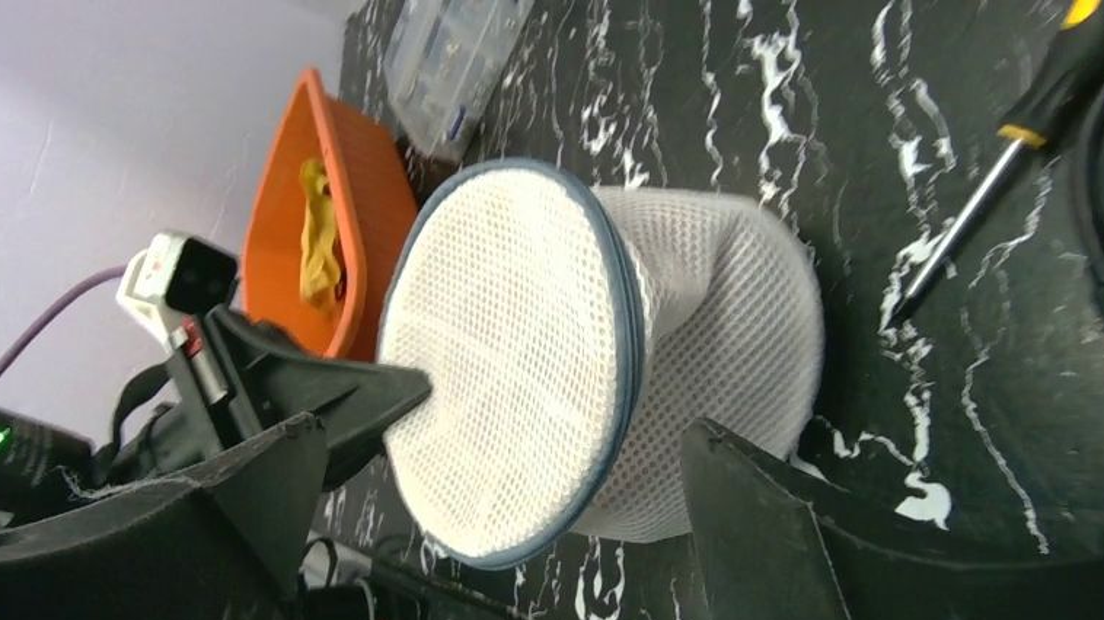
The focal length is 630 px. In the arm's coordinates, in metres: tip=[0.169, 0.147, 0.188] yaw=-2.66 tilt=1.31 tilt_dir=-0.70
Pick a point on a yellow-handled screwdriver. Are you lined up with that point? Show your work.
Yellow-handled screwdriver: pixel (1078, 47)
Going straight down, the gripper lands at: (877, 455)
Gap right in the picture ≈ 0.089 m
Gap up in the picture ≈ 0.122 m
Picture right, in the arm's axes = (cos(yaw), sin(yaw)) = (cos(-2.66), sin(-2.66)) = (-0.886, -0.463)
Picture up, in the arm's axes = (-sin(yaw), cos(yaw)) = (0.463, -0.886)
Move = gap right × picture right + gap up × picture up = 0.089 × (-0.886, -0.463) + 0.122 × (0.463, -0.886) = (-0.022, -0.149) m
Target = tip + move = (0.169, 0.147) + (-0.022, -0.149) = (0.147, -0.002) m
Distance to move = √((-0.022)² + (-0.149)²) = 0.151 m
Lined up (within 0.02 m)? 0.151 ≥ 0.02, so no
